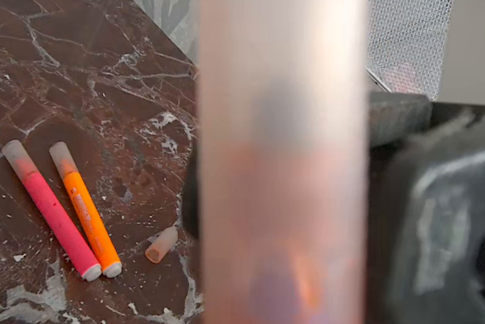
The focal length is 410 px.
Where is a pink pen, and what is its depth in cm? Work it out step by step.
Pixel: (29, 176)
Edges: (9, 141), (95, 278)
Size in pixels = sqrt((95 - 9)^2 + (278 - 141)^2) = 162 px
Physical size ≈ 13.5 cm
Distance = focal length * physical size / size in pixels = 410 * 13.5 / 162 = 34.2 cm
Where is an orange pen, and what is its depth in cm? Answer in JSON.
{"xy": [74, 185], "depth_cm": 36.4}
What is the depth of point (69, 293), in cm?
30.8
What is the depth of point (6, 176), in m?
0.341
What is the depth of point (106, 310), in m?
0.319
